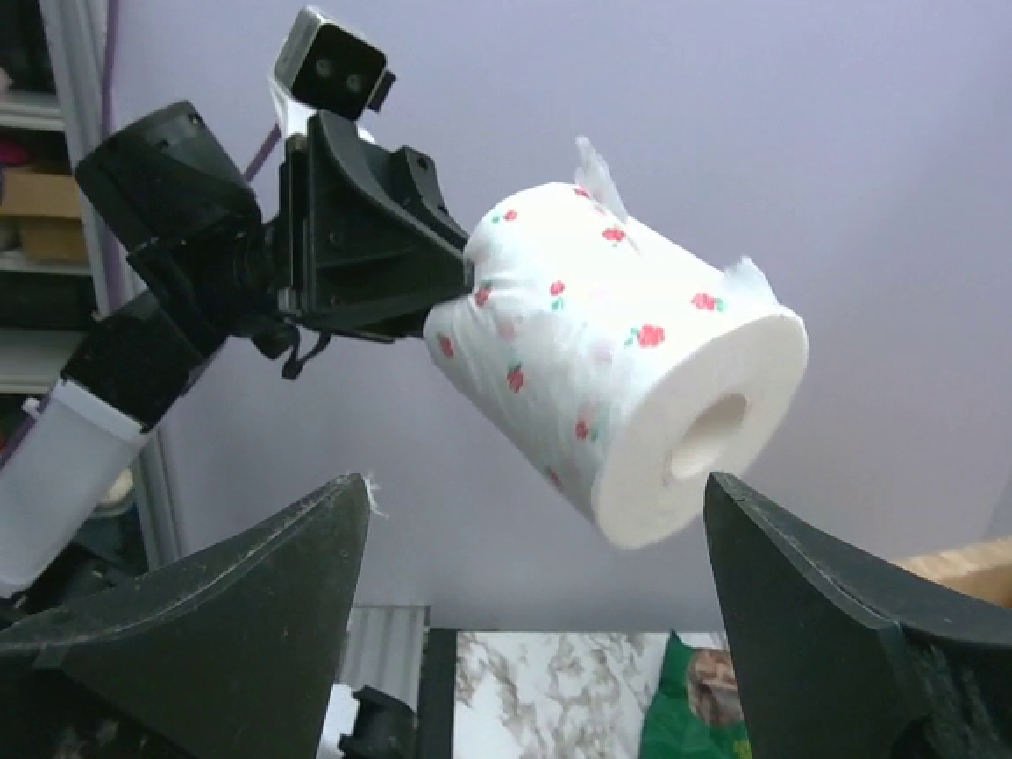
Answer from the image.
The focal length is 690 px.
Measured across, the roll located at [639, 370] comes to 9.7 centimeters.
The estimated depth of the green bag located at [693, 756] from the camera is 70.8 centimeters.
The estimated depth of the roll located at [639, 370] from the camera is 21.7 centimeters.
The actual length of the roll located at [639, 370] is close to 14.9 centimeters.
